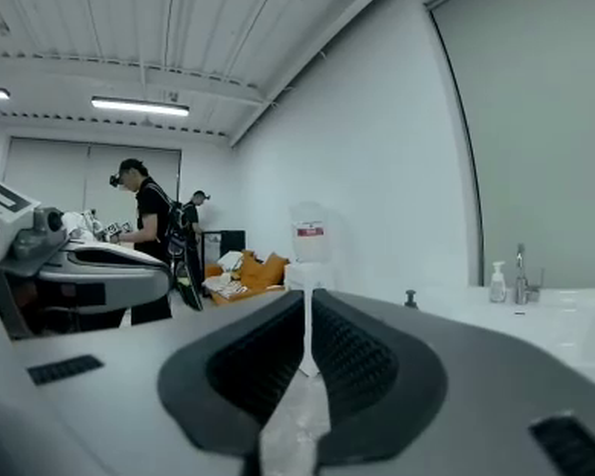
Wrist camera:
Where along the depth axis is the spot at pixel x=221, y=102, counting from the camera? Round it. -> That's 286 cm.
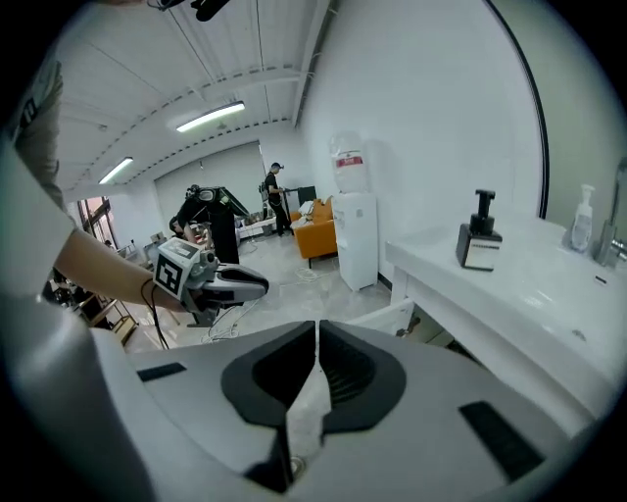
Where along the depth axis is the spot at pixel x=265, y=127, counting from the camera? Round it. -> That's 300 cm.
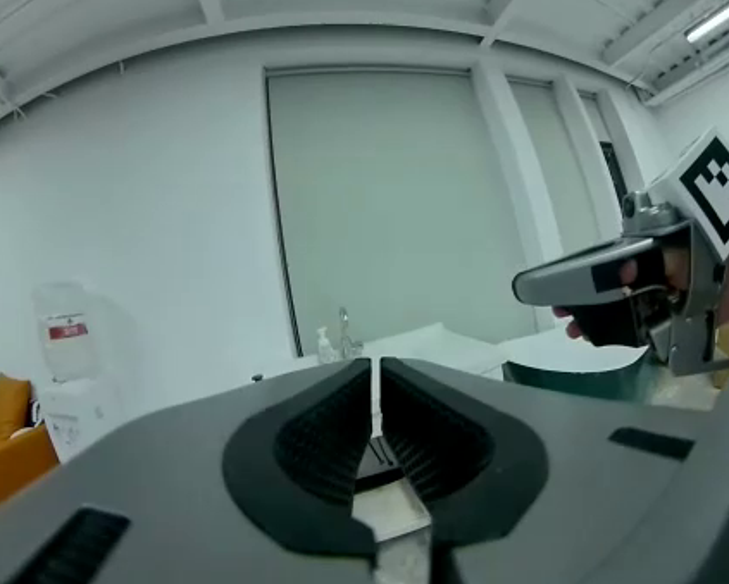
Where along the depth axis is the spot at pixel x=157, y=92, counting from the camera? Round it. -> That's 102 cm.
